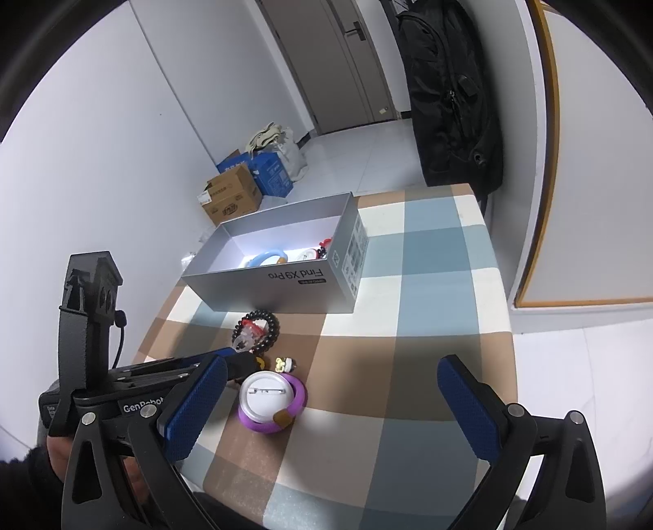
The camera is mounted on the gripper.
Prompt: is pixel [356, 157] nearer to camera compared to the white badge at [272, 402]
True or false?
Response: false

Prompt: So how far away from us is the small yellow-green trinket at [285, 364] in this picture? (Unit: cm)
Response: 19.2 centimetres

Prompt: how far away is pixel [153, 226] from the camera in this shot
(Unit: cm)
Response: 92.2 centimetres

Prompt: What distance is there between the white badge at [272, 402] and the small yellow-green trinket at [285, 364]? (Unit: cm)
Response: 3.4 centimetres

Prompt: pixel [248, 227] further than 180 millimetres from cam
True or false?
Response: true

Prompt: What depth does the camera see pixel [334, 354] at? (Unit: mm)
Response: 192 millimetres

